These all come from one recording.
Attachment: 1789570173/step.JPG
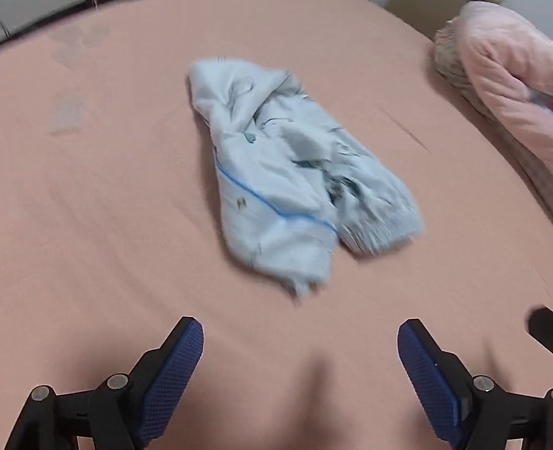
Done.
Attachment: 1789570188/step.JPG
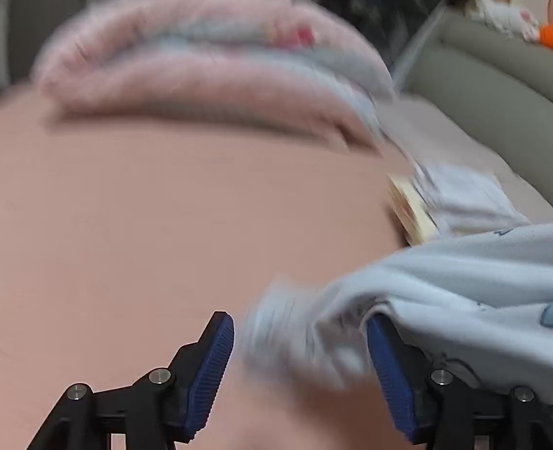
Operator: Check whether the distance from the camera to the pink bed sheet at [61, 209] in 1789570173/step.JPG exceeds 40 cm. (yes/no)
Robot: No
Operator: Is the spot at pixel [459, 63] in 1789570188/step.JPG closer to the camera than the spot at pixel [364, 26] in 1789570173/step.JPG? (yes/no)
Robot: No
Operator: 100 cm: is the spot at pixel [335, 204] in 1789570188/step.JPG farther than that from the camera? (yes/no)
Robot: No
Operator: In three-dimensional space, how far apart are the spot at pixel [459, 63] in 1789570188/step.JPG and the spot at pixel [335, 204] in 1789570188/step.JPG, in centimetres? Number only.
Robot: 123.1
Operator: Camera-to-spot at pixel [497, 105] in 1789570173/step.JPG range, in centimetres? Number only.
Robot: 46.0
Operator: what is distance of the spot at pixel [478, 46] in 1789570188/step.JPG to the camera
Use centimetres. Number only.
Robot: 100.8
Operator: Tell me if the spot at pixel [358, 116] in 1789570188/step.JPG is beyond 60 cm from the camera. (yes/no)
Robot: Yes
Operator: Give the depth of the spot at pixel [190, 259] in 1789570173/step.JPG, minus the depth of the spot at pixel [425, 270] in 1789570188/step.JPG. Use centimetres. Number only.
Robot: 8.6
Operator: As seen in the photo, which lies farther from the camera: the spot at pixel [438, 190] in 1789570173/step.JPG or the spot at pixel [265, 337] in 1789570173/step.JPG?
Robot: spot at pixel [438, 190] in 1789570173/step.JPG
